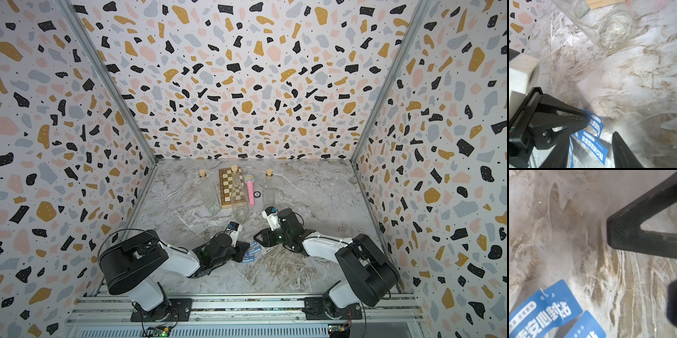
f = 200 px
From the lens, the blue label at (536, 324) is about 4.2 inches away.
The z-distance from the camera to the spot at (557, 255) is 5.4 inches.
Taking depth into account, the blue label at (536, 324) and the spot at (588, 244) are 3.0 inches apart.
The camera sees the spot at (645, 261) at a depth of 8.5 inches.
